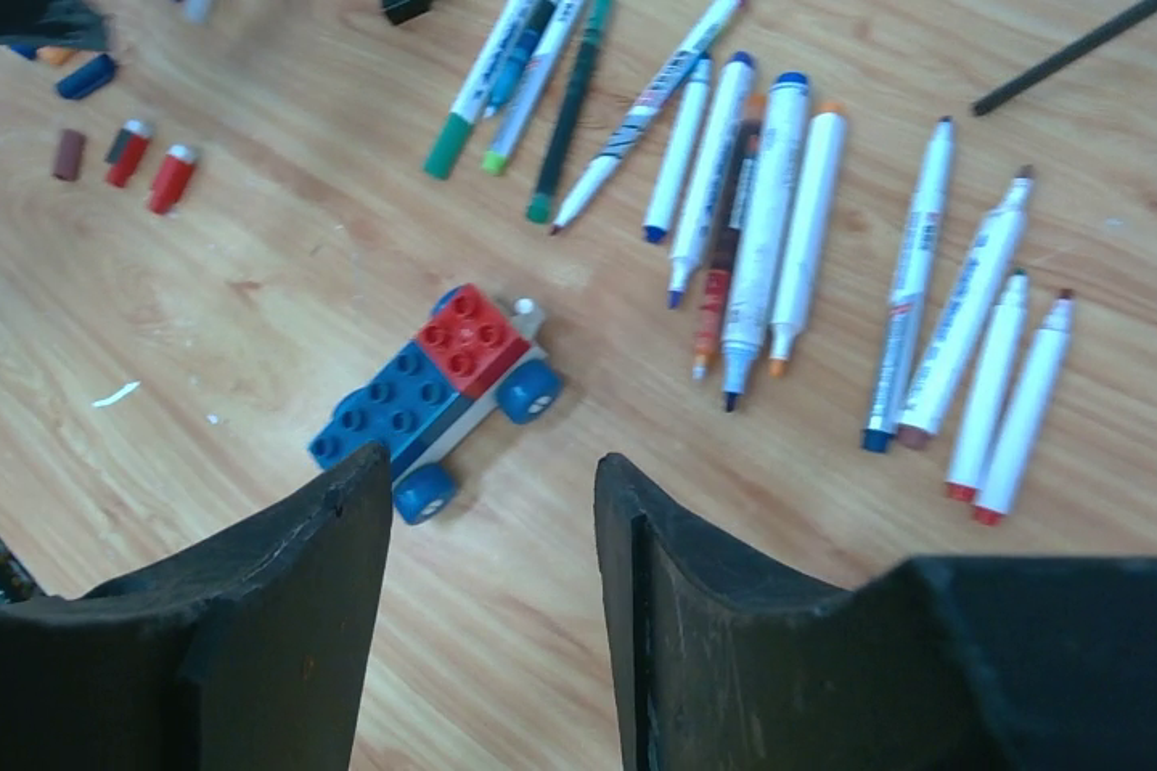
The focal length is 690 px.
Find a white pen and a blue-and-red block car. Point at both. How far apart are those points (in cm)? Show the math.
White pen: pixel (825, 137), depth: about 26.9 cm
Blue-and-red block car: pixel (471, 368), depth: about 26.1 cm
Gap across the image: about 16.5 cm
Depth gap = 26.9 - 26.1 = 0.8 cm
Total distance = sqrt(gap across the image^2 + depth gap^2) = sqrt(16.5^2 + 0.8^2) = 16.5 cm
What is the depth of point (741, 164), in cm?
28.1
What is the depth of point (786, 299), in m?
0.263
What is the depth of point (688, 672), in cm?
6.6
